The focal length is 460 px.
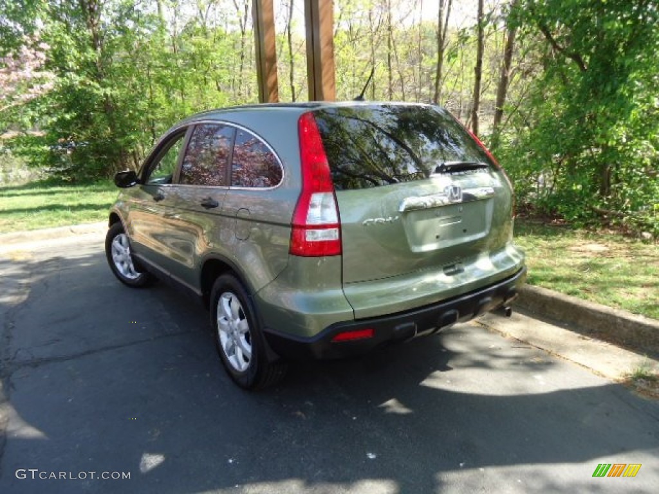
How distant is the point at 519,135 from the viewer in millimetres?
6980

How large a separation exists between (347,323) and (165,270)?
226 cm

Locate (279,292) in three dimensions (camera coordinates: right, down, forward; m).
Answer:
(-0.27, 0.24, 2.49)

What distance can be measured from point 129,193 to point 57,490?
2973 millimetres

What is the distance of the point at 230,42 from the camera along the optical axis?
1623 cm

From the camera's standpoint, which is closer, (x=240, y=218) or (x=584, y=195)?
(x=240, y=218)

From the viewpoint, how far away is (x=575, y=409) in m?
2.66

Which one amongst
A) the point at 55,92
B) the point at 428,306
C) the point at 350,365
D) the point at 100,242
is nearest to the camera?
the point at 428,306

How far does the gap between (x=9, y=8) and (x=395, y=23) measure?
1002cm

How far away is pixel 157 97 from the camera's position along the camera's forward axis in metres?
14.0

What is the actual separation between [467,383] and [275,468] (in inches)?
53.4

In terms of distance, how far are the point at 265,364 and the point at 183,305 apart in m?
2.09

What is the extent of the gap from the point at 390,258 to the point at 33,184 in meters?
17.1

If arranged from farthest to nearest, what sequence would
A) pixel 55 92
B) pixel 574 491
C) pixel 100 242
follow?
pixel 55 92
pixel 100 242
pixel 574 491

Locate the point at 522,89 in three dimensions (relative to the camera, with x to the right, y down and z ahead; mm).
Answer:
(3359, -2754, 8070)

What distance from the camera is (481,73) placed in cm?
898

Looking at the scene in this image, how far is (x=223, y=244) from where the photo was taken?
9.55 feet

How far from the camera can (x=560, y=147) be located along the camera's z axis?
18.6 feet

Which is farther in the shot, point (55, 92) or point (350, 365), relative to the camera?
point (55, 92)

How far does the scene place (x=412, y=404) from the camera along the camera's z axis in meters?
2.78

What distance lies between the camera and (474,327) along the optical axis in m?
3.83

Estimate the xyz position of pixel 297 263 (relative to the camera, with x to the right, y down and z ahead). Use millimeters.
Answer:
(-167, 84, 2383)

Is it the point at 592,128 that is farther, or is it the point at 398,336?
the point at 592,128
